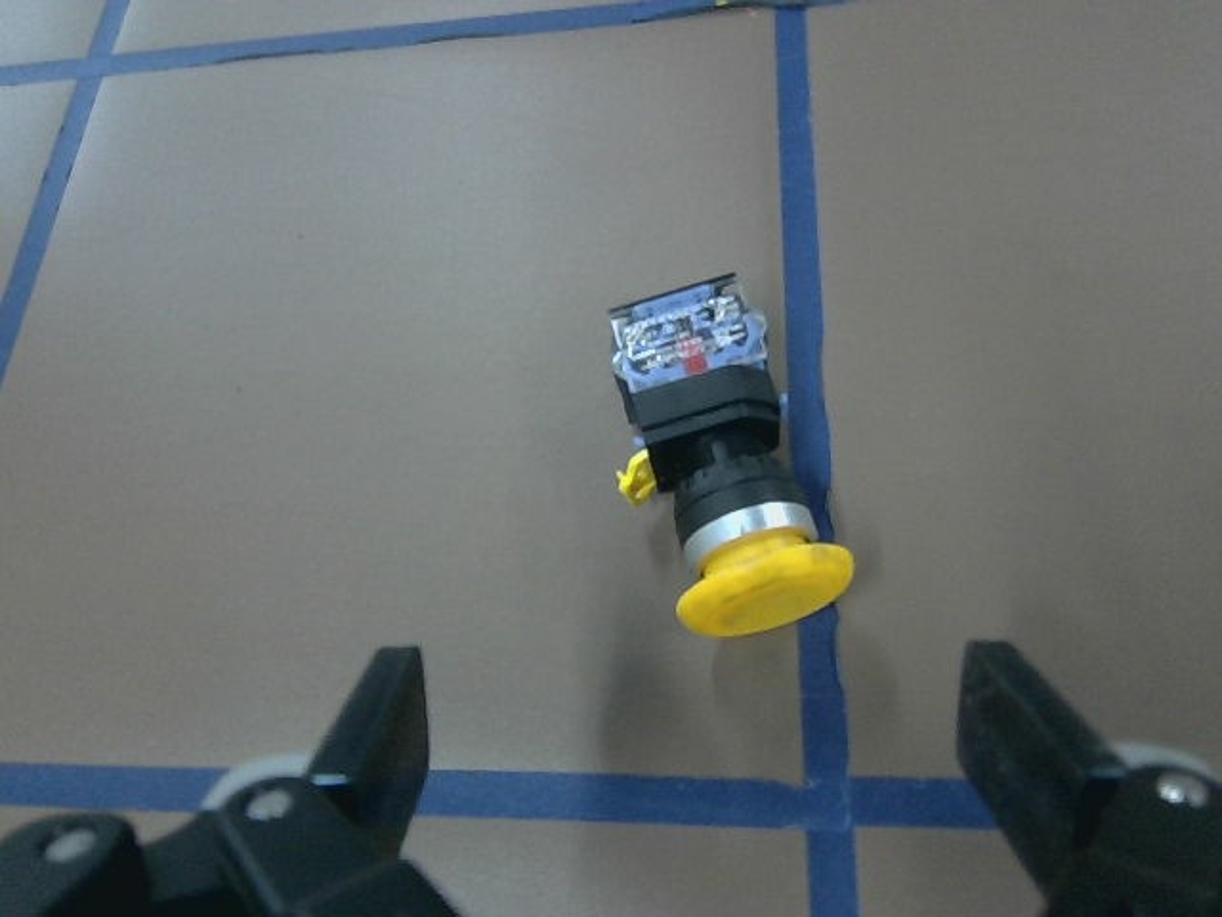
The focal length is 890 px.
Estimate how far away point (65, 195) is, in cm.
29.1
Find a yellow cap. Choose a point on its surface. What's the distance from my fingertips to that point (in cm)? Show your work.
Where the fingertips would meet: at (690, 671), depth ≈ 15.9 cm
Yellow cap: at (770, 577), depth ≈ 17.5 cm
Ahead = object depth − fingertip depth = 17.5 − 15.9 = 1.6 cm
Right of the fingertips ≈ 1.7 cm
Down from the fingertips ≈ -1.5 cm
Distance = √(ahead² + right² + down²) = √(1.6² + 1.7² + (-1.5)²) = 2.8 cm
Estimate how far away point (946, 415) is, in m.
0.22
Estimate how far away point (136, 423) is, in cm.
25.2
